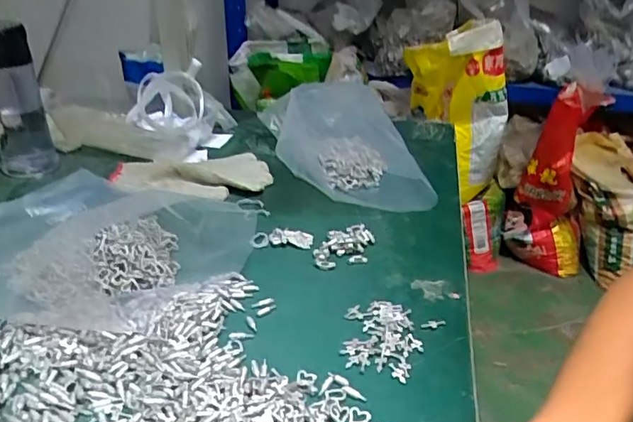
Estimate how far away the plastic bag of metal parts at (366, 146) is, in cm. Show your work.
Edges: (290, 92), (434, 206)
Actual size ~ 25.2 cm
Apparent size = sqrt((434 - 290)**2 + (206 - 92)**2) = 184 px
Focal length ~ 530 px
Distance from the camera = focal length * actual size / apparent size = 530 * 25.2 / 184 = 72.6 cm
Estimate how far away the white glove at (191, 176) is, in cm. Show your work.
Edges: (111, 182), (269, 169)
Actual size ~ 20.8 cm
Apparent size = sqrt((269 - 111)**2 + (182 - 169)**2) = 159 px
Distance from the camera = focal length * actual size / apparent size = 530 * 20.8 / 159 = 69.3 cm
